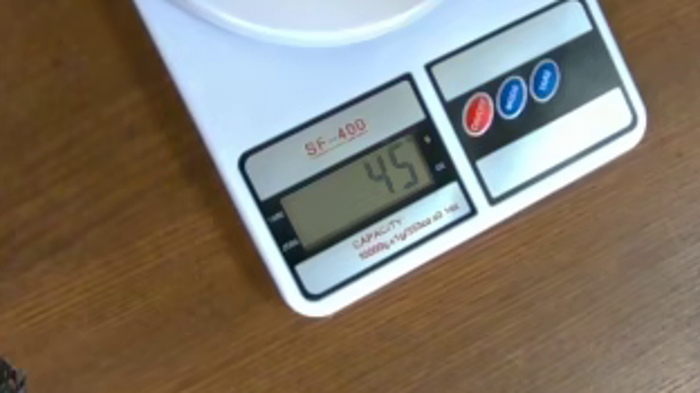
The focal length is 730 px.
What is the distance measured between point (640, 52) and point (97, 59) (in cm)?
21.2

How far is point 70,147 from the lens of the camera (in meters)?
0.26

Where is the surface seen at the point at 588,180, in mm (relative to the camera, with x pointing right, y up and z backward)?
(94, 6, -283)

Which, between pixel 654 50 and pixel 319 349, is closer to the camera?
pixel 319 349

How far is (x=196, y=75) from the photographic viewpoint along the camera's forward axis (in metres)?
0.24

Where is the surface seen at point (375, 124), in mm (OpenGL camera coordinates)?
(9, 25, -253)

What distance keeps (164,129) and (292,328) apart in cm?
8.5

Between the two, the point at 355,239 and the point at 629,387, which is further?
the point at 629,387

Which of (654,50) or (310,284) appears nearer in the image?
(310,284)

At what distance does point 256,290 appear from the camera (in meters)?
0.26

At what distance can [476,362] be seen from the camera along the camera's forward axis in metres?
0.27

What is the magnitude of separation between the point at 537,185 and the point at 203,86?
124mm

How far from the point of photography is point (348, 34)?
0.24 meters

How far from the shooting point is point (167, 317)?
0.26m

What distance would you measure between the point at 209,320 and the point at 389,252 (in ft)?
0.22

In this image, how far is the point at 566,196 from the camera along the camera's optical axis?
28.1 centimetres

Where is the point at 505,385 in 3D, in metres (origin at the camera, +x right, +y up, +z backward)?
(0.058, -0.070, -0.272)

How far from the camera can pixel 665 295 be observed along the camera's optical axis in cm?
28.3

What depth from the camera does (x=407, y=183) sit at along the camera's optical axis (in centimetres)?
25.6

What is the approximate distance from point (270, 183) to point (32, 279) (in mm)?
89
